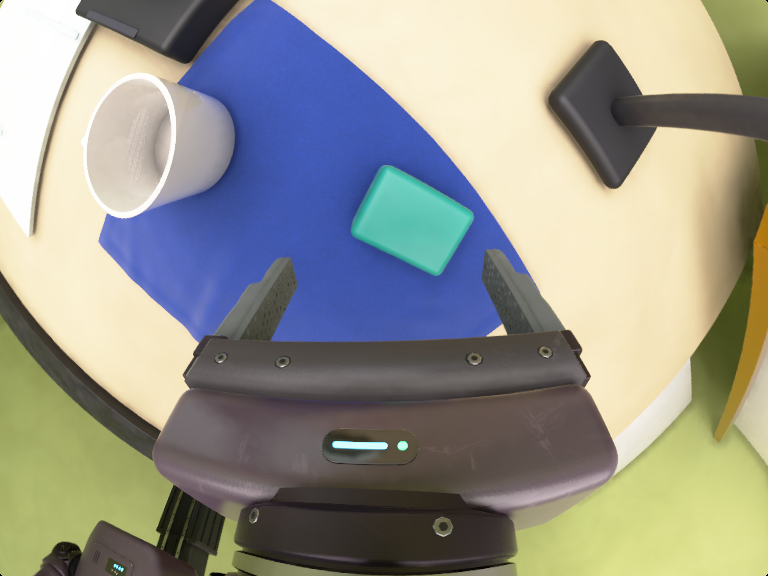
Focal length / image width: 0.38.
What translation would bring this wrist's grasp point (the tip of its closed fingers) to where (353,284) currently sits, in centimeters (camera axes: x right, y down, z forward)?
(-3.1, 0.8, 10.9)

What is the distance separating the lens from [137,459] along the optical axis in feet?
3.983

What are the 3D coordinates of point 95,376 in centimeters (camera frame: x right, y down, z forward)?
(-52.5, 16.1, 31.8)

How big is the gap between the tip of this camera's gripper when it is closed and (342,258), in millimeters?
107

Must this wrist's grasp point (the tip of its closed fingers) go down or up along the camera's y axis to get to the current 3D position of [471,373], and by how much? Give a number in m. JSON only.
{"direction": "down", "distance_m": 0.032}

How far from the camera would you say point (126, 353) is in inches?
11.75

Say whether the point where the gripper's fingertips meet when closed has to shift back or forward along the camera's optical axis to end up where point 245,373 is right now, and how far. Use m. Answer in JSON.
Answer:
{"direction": "back", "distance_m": 0.094}

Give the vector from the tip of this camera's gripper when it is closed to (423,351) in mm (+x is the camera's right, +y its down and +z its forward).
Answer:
(8, 28, -90)

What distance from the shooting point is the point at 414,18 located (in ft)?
0.572

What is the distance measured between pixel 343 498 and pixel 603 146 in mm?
326

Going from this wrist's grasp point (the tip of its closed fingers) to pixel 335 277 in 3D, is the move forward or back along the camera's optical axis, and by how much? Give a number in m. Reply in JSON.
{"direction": "forward", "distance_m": 0.106}

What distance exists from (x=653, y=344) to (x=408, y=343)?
58.2cm

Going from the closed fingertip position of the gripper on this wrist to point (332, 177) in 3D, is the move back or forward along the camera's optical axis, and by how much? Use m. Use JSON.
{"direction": "forward", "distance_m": 0.067}

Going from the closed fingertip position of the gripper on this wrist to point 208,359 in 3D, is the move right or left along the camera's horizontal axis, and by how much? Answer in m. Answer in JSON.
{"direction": "left", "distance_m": 0.054}

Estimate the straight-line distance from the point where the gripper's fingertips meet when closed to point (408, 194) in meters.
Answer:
0.066

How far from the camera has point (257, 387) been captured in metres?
0.065

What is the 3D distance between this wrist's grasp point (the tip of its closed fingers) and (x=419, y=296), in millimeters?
125

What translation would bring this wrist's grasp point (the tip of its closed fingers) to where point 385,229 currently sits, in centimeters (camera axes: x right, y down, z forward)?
(-0.1, -3.1, 4.3)

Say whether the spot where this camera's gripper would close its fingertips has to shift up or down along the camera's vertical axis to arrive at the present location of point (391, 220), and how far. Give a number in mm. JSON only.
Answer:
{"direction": "up", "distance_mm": 37}

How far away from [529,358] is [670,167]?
1.435ft
